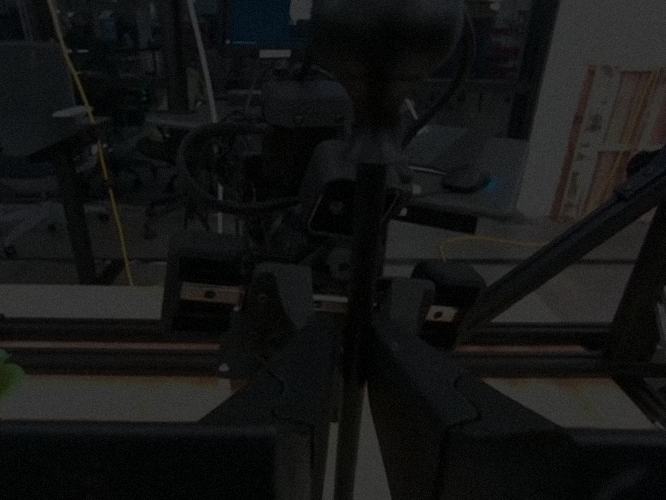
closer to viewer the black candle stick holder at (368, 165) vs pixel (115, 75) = the black candle stick holder at (368, 165)
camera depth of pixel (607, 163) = 3.2 m
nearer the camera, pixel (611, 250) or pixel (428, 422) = pixel (428, 422)
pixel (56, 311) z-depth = 0.5 m
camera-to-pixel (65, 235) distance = 2.7 m
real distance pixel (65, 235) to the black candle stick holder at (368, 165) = 3.1 m
